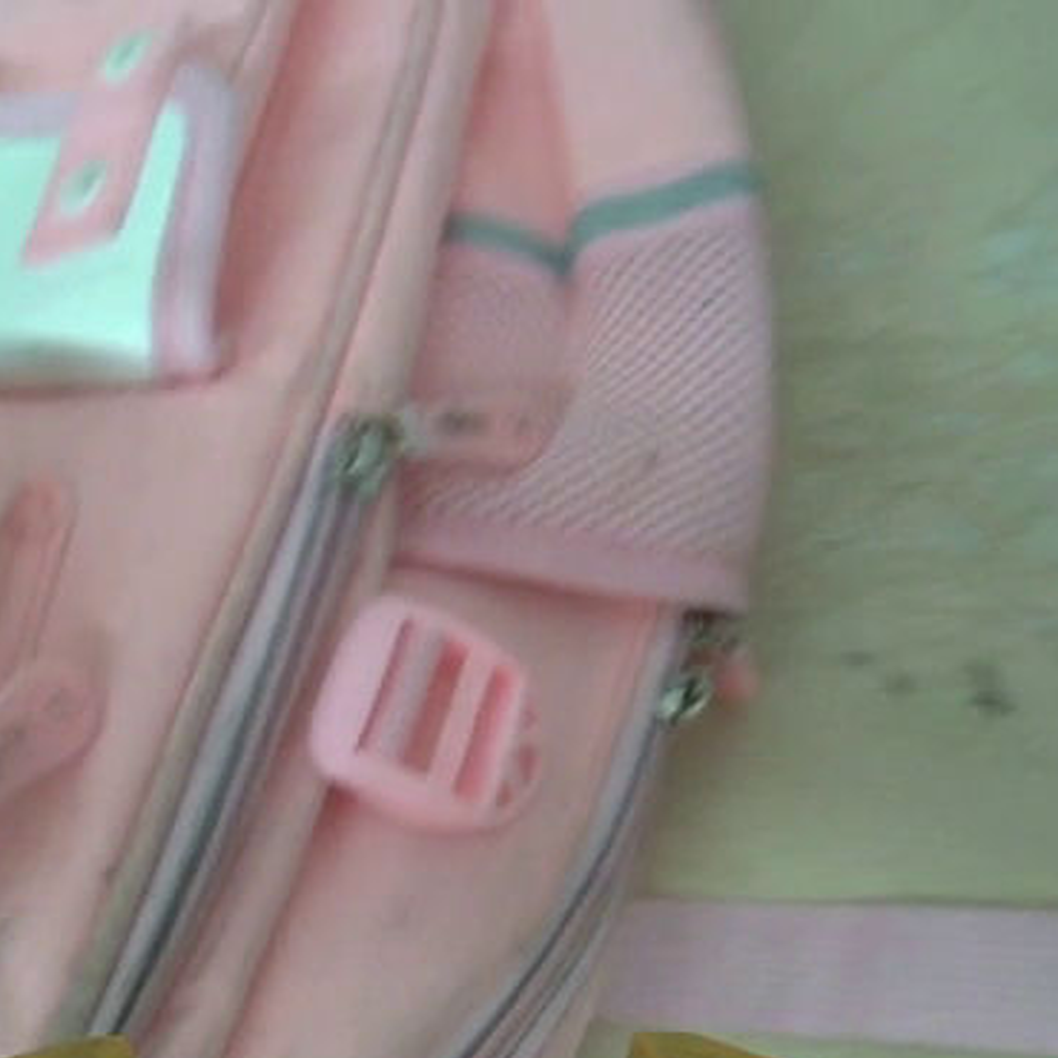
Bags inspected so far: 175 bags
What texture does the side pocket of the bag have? The side pocket has a mesh texture with fine diagonal ridges.
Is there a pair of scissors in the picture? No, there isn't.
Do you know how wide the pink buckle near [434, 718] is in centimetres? 3.8
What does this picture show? It shows a close-up of a pink bag with zippers, a side pocket and a plastic buckle, lying on a pale greenish surface.
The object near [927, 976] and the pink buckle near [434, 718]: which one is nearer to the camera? pink buckle
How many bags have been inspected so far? 175 bags
